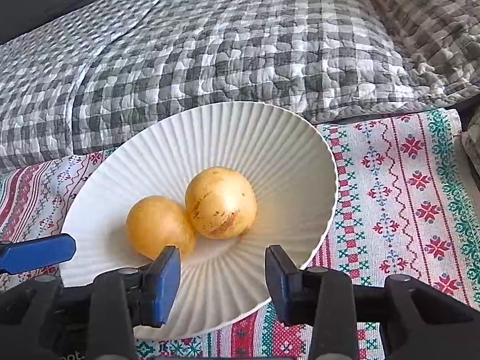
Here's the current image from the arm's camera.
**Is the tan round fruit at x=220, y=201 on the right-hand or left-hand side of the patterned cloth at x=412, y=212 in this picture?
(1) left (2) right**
1

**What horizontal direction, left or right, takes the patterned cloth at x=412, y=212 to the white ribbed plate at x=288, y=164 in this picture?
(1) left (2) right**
1

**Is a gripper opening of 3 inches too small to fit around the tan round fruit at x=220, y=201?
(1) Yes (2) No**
2

